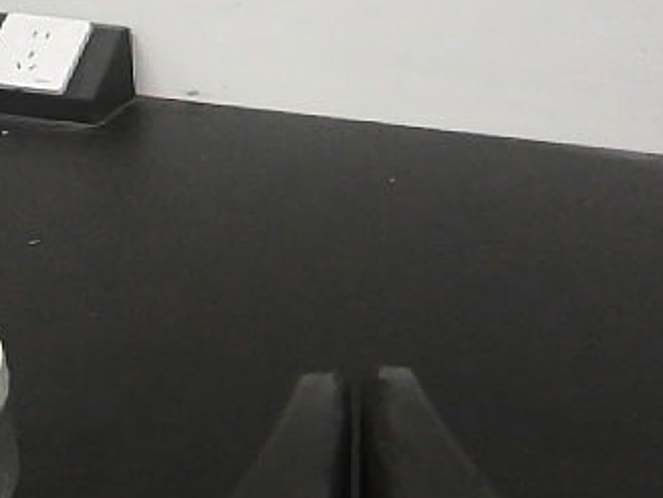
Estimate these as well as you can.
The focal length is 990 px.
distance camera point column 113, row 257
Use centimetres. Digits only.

68.7

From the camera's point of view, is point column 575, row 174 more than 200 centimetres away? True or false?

false

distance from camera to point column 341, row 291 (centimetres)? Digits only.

65.5

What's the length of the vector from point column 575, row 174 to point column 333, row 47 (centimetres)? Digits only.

24.9

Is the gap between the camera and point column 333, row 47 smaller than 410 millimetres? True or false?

false

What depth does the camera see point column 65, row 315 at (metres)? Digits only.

0.621

